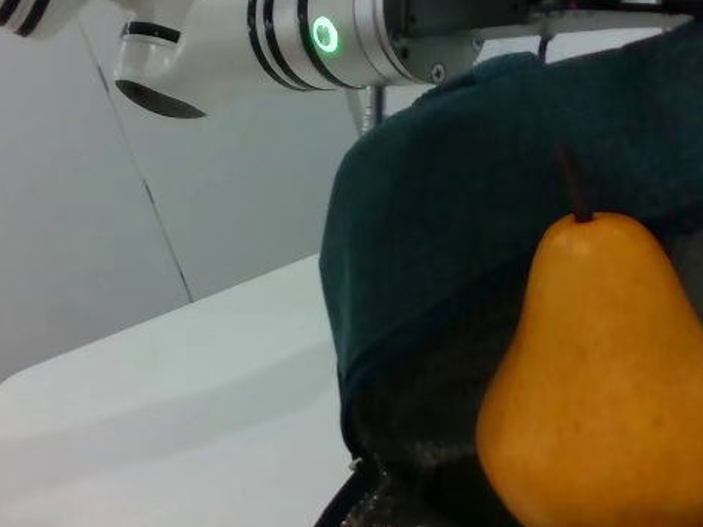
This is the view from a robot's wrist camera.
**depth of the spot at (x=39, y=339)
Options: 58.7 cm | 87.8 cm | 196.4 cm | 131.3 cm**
131.3 cm

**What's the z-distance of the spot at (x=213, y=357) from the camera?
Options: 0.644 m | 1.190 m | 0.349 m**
0.644 m

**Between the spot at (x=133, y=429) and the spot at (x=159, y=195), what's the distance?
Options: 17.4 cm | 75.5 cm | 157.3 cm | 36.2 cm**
75.5 cm

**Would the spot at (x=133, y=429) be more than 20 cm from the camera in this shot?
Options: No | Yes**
Yes

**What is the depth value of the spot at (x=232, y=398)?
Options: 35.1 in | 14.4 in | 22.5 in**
22.5 in

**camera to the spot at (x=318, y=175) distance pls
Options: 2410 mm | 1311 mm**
1311 mm

